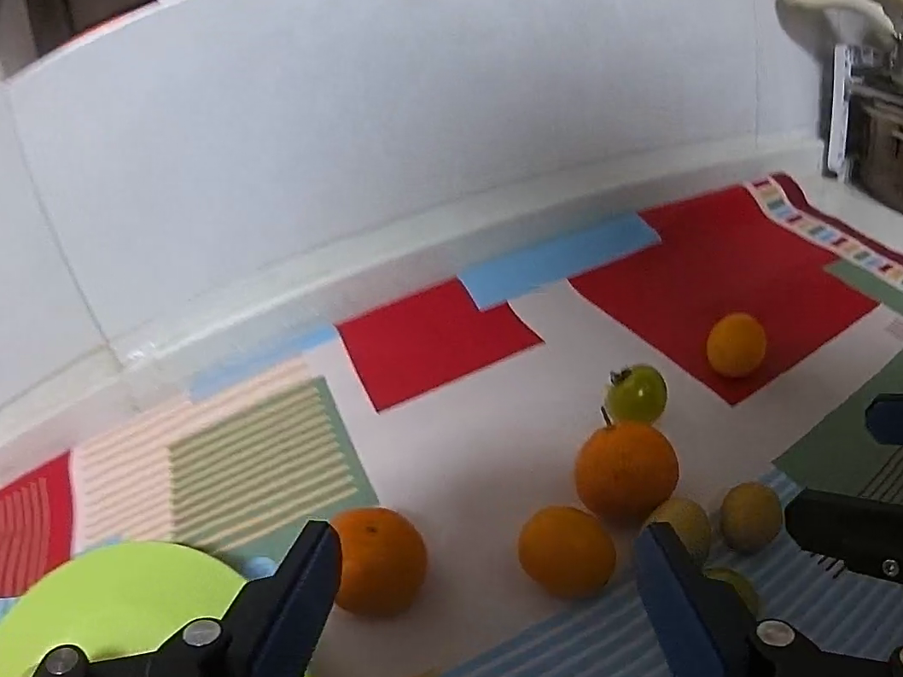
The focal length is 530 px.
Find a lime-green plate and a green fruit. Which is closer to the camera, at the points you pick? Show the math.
Lime-green plate: pixel (116, 602), depth ≈ 18.1 cm
Green fruit: pixel (637, 393), depth ≈ 23.0 cm
Comparison: 18.1 < 23.0
Answer: lime-green plate
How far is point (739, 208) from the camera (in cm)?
39.5
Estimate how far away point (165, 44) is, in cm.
19.9
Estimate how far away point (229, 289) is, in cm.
30.0
